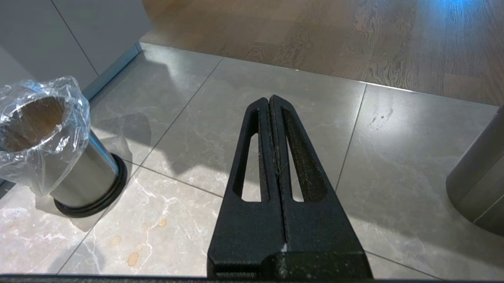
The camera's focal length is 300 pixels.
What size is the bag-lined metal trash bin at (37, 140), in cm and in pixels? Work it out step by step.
Physical size ≈ 40.1 cm
Opposite edges: (6, 86), (82, 216)
Size in pixels = √((82 − 6)² + (216 − 86)²) = 151 px
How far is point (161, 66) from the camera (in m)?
1.288
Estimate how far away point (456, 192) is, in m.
0.739
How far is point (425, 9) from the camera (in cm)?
132.2
